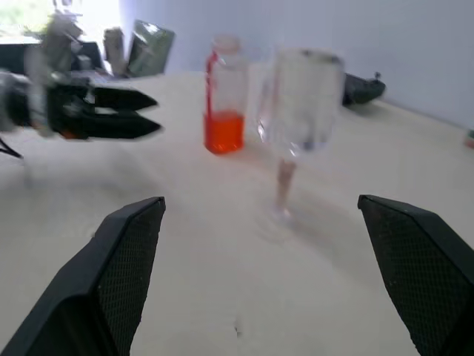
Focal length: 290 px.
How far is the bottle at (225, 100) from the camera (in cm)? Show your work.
Real span ≈ 15.7 cm
Endpoints: (223, 152), (228, 35)
Span in the image = √((228 − 223)² + (152 − 35)²) = 117 px
Depth = focal length × real span / span in the image = 290 × 15.7 / 117 = 38.9 cm
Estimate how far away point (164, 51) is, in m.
1.037
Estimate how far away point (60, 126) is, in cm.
29.4
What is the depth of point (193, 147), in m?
0.449
